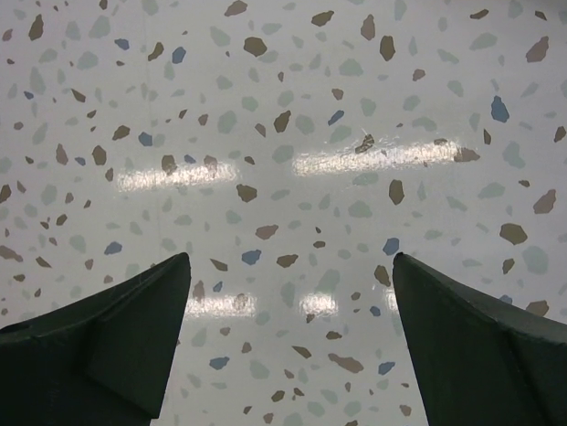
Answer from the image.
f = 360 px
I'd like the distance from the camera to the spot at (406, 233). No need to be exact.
30 cm
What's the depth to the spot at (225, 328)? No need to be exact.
32 cm
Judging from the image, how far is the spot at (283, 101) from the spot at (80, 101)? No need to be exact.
20 cm
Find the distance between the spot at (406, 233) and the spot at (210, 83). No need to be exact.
22 cm
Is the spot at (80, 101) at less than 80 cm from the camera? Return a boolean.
true
